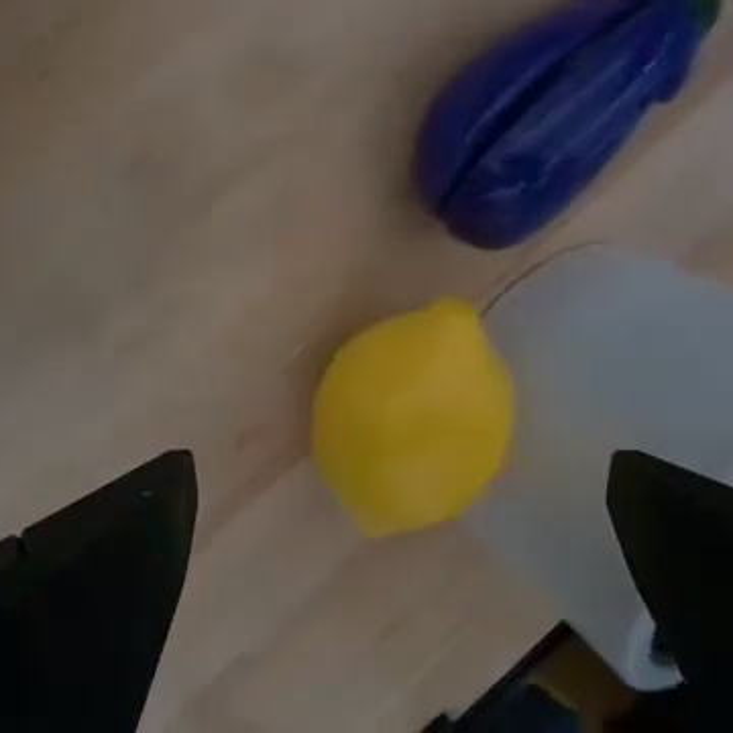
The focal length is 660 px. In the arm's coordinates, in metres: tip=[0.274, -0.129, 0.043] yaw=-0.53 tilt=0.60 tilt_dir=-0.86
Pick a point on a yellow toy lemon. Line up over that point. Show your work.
Yellow toy lemon: at (412, 428)
Going straight down, the gripper lands at: (260, 355)
Offset right in the picture ~ 0.017 m
Offset up in the picture ~ -0.007 m
Picture right, in the arm's axes = (cos(yaw), sin(yaw)) = (cos(-0.53), sin(-0.53)) = (0.863, -0.506)
Picture up, in the arm's axes = (-sin(yaw), cos(yaw)) = (0.506, 0.863)
Move = offset right * picture right + offset up * picture up = 0.017 * (0.863, -0.506) + (-0.007) * (0.506, 0.863) = (0.011, -0.015) m
Target = tip + move = (0.274, -0.129) + (0.011, -0.015) = (0.285, -0.144) m
Distance to move = sqrt(0.011**2 + (-0.015)**2) = 0.019 m
Lined up to begin with (within 0.02 m)? 0.019 < 0.02, so yes
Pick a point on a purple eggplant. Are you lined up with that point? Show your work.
Purple eggplant: at (538, 110)
Going straight down, the gripper lands at: (260, 355)
Offset right in the picture ~ 0.042 m
Offset up in the picture ~ 0.053 m
Picture right, in the arm's axes = (cos(yaw), sin(yaw)) = (cos(-0.53), sin(-0.53)) = (0.863, -0.506)
Picture up, in the arm's axes = (-sin(yaw), cos(yaw)) = (0.506, 0.863)
Move = offset right * picture right + offset up * picture up = 0.042 * (0.863, -0.506) + 0.053 * (0.506, 0.863) = (0.063, 0.024) m
Target = tip + move = (0.274, -0.129) + (0.063, 0.024) = (0.337, -0.105) m
Distance to move = sqrt(0.063**2 + 0.024**2) = 0.067 m
Lined up (within 0.02 m)? 0.067 >= 0.02, so no
